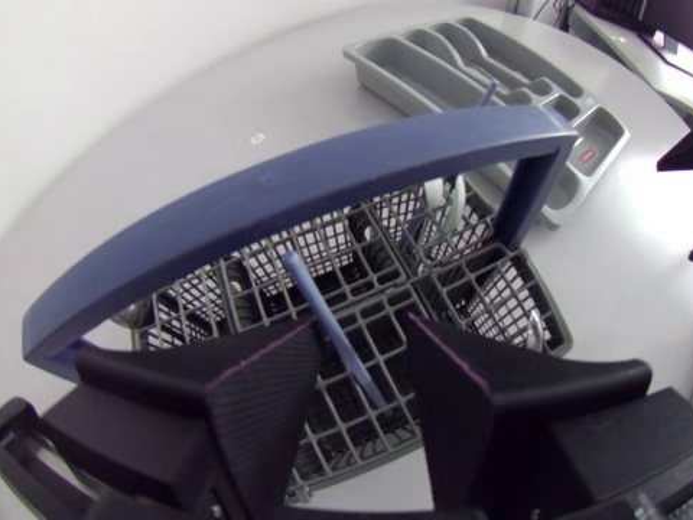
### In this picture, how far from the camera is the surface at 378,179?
71 mm

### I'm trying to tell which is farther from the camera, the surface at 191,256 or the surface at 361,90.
the surface at 361,90

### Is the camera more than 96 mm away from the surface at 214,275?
yes

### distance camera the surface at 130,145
418 mm

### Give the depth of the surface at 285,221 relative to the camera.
70 mm

